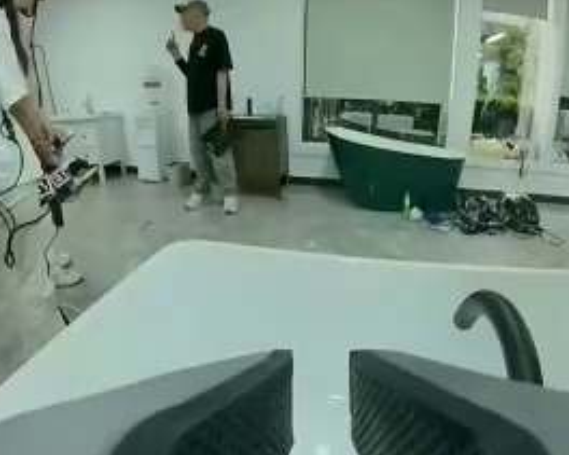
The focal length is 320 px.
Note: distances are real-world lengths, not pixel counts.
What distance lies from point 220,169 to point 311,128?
1142mm

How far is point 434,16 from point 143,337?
343.1 cm

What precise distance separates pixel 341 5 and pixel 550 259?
2.881m

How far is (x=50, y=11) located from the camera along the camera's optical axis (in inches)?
125.33

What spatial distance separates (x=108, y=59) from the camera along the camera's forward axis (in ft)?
10.727

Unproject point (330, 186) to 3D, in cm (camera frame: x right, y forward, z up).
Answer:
(47.2, 328.1, 41.9)

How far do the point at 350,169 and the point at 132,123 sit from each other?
253.8 centimetres

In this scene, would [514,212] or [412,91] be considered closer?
[514,212]

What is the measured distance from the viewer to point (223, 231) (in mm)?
2329

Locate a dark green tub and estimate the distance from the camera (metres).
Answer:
(395, 167), 2.434 metres

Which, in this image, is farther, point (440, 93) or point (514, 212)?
point (440, 93)

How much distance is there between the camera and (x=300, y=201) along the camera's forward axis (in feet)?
9.421

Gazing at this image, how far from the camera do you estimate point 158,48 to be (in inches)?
122.86

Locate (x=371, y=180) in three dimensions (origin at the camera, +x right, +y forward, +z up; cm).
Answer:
(70.7, 255.6, 38.3)

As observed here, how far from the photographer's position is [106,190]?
3.195 meters

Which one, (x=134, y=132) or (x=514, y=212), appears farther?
(x=134, y=132)

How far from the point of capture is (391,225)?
2399 mm

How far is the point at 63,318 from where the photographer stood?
1.164 metres
